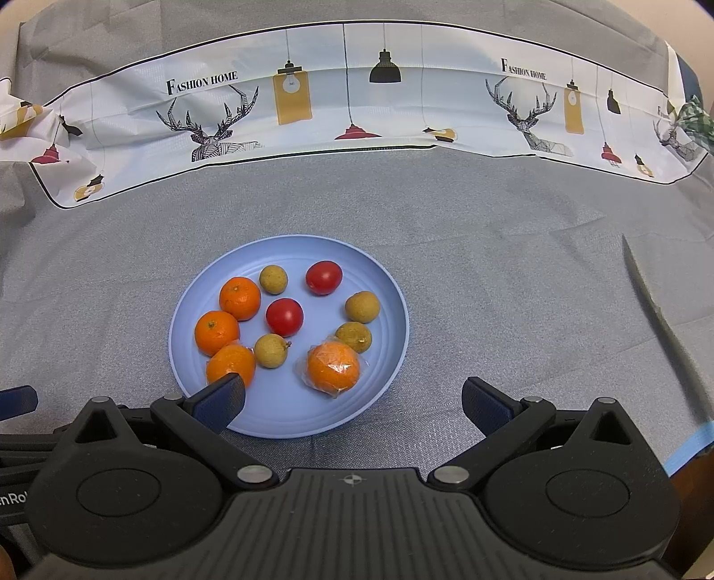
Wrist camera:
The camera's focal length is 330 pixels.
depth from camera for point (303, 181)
42.5 cm
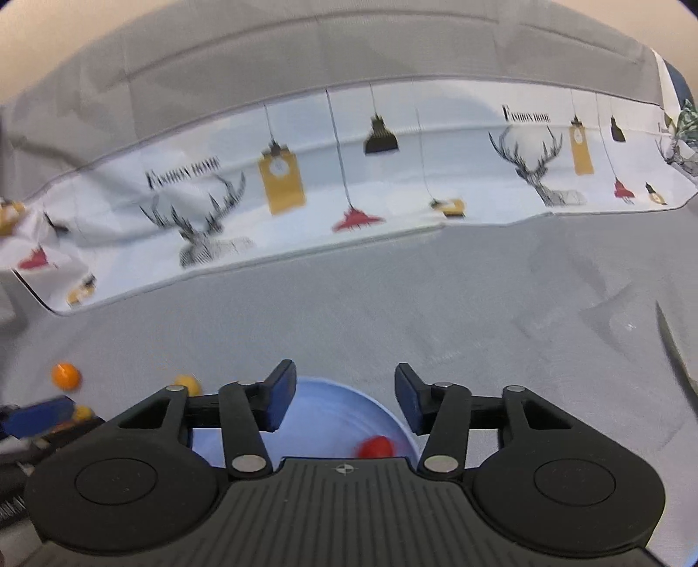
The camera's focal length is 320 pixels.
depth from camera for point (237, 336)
34.4 cm
